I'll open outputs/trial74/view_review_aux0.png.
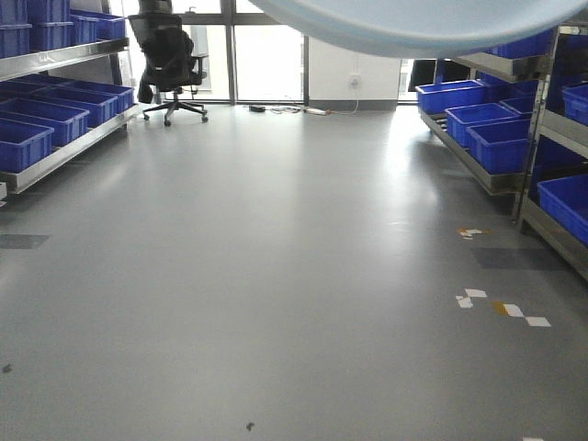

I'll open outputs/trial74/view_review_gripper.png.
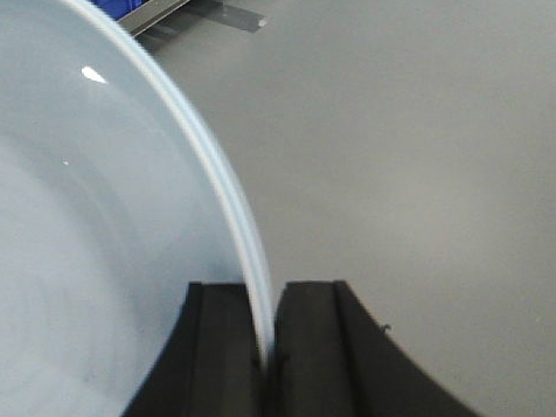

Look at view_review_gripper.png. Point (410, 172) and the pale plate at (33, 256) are 1.46 metres apart.
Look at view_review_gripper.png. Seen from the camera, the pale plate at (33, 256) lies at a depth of 0.14 metres.
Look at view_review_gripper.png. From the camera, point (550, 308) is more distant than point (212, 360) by 1.18 metres.
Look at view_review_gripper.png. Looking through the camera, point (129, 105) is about 0.12 metres away.
